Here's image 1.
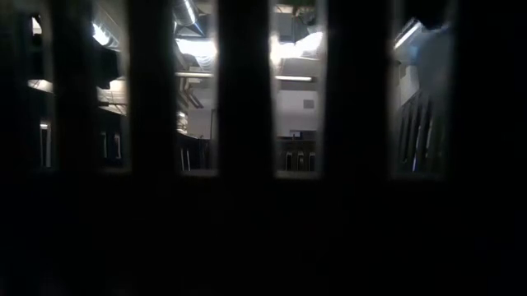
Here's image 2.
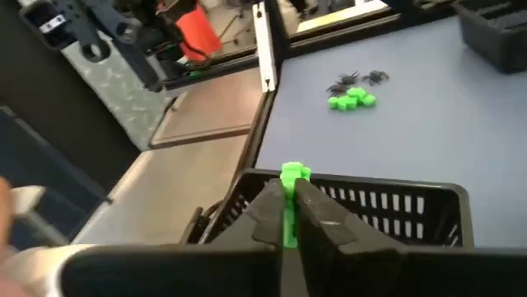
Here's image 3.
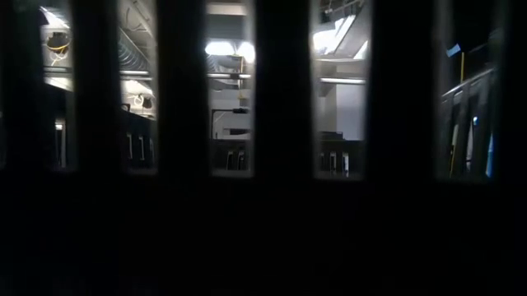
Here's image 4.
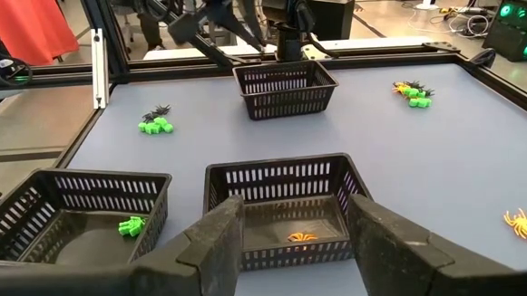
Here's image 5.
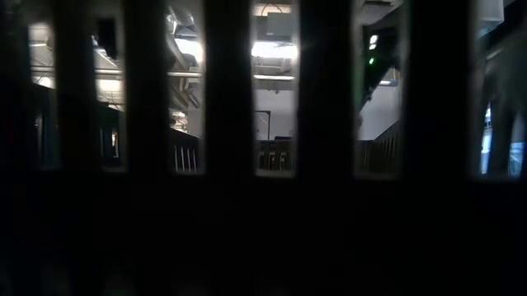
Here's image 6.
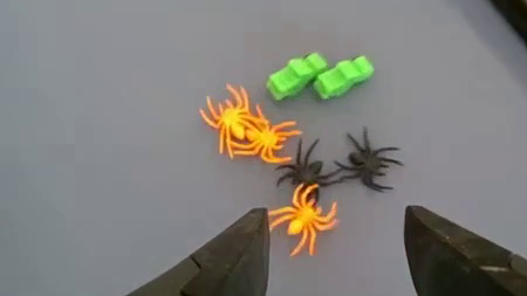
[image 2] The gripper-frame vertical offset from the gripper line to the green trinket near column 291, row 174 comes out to 0.8 centimetres up.
